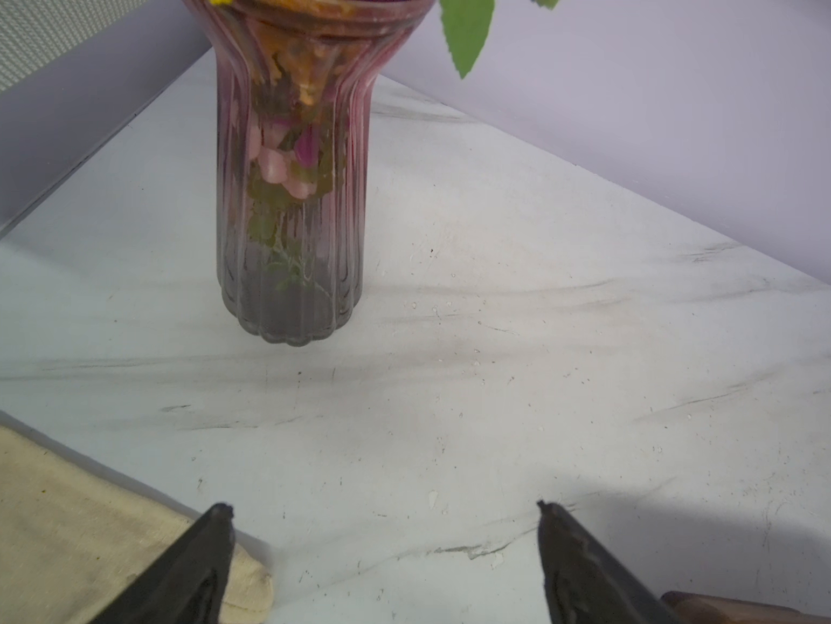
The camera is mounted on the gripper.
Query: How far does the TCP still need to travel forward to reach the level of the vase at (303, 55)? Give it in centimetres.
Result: 7.0 centimetres
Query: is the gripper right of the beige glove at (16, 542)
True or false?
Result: true
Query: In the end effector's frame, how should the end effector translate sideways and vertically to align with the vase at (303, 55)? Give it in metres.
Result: left: 0.026 metres / up: 0.105 metres
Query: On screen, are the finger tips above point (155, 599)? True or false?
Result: true
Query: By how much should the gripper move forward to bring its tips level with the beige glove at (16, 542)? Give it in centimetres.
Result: 5.5 centimetres
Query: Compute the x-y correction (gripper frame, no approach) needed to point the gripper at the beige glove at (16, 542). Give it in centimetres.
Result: left: 19.2 centimetres / down: 9.2 centimetres
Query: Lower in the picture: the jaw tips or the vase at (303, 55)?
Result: the jaw tips
